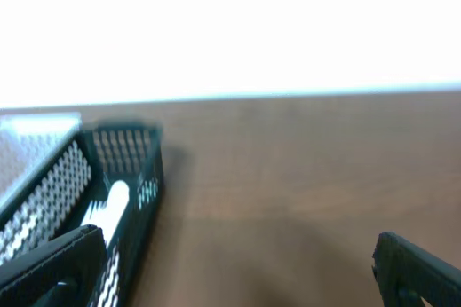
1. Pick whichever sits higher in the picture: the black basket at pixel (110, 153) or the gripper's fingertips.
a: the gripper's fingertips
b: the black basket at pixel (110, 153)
b
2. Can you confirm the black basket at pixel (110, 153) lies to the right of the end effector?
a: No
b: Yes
a
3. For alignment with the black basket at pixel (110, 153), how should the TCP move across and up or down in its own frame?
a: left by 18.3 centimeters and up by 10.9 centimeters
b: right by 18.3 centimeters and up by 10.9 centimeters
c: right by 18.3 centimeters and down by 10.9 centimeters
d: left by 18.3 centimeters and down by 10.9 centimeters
d
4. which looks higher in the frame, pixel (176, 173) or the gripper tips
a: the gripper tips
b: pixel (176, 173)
b
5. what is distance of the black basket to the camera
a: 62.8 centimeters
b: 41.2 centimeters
b
